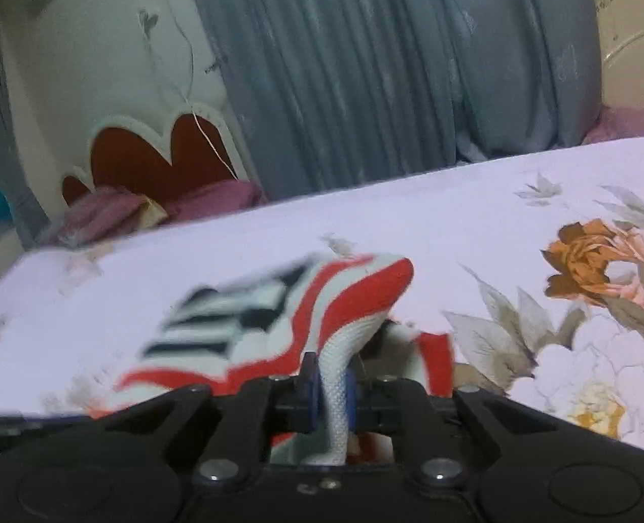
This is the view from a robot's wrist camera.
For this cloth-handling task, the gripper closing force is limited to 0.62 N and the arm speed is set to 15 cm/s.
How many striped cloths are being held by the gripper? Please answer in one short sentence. The gripper is holding one striped cloth.
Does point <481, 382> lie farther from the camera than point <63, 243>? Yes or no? No.
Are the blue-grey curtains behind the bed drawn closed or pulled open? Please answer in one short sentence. The curtains are drawn closed.
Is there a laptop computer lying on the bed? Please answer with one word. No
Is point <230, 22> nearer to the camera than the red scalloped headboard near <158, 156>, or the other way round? Point <230, 22>.
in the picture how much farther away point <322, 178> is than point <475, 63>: About 0.44 metres.
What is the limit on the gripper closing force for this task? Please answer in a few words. 0.62 N
